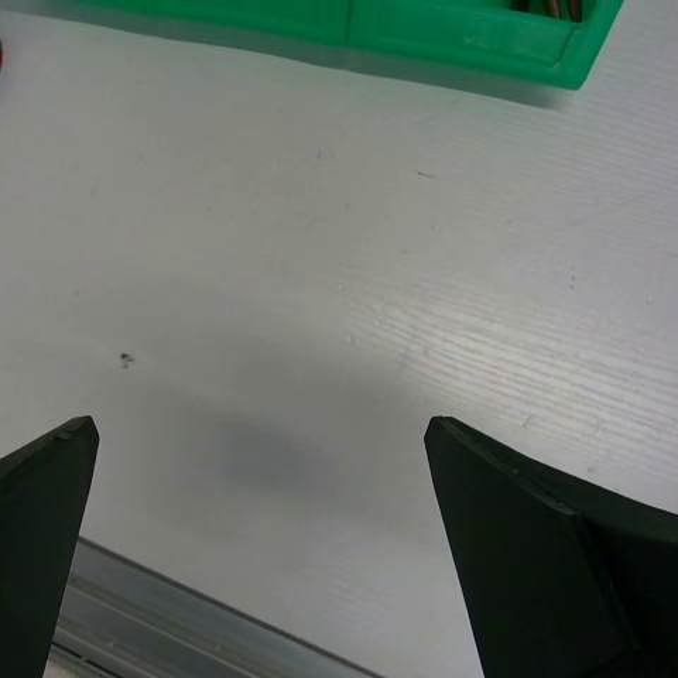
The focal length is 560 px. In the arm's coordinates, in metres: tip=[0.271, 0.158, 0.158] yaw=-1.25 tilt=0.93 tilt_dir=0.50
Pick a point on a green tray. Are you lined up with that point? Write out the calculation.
Green tray: at (475, 34)
Going straight down, the gripper lands at: (333, 403)
Error right in the image ≈ 0.077 m
Error up in the image ≈ 0.181 m
Image right, in the arm's axes = (cos(yaw), sin(yaw)) = (cos(-1.25), sin(-1.25)) = (0.315, -0.949)
Image up, in the arm's axes = (-sin(yaw), cos(yaw)) = (0.949, 0.315)
Move = error right × image right + error up × image up = 0.077 × (0.315, -0.949) + 0.181 × (0.949, 0.315) = (0.196, -0.016) m
New position = tip + move = (0.271, 0.158) + (0.196, -0.016) = (0.467, 0.142) m
Length of the move = √(0.196² + (-0.016)²) = 0.197 m
Lined up (within 0.02 m)? 0.197 ≥ 0.02, so no
